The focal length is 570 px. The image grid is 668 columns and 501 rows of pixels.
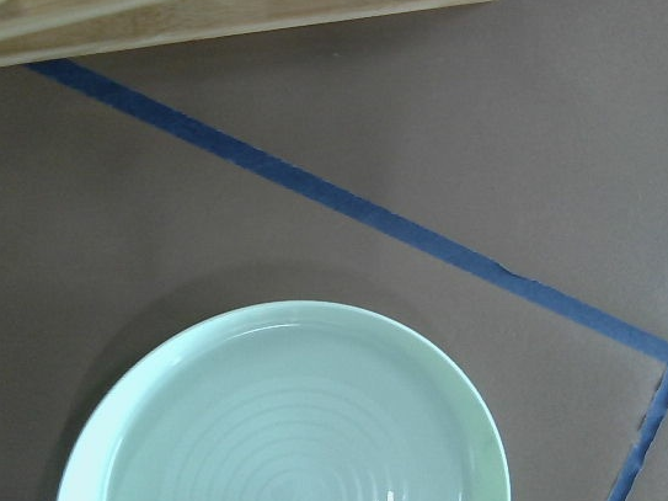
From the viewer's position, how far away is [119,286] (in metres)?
0.241

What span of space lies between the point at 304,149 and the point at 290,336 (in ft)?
0.264

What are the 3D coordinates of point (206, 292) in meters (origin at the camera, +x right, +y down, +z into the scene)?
(-0.054, 0.018, 0.245)

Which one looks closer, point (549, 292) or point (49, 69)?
point (49, 69)

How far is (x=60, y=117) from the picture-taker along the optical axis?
0.772 ft

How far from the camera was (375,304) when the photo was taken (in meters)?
0.254

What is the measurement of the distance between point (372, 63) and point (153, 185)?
4.21 inches

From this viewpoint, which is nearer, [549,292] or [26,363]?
[26,363]

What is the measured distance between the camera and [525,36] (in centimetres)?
25.5

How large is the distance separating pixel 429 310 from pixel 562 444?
0.305 feet

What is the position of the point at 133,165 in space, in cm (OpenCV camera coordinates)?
(-8.3, -3.5, 23.9)

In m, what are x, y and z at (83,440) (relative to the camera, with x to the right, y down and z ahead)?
(-0.102, 0.077, 0.235)

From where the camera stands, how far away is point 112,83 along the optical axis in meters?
0.237

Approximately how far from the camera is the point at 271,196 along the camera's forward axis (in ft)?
0.810

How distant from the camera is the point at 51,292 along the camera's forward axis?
0.239 m

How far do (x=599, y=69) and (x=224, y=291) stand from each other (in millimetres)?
197

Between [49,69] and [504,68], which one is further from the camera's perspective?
[504,68]

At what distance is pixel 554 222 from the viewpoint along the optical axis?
0.858 ft

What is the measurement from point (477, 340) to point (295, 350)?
8.4cm

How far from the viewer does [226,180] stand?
0.244m
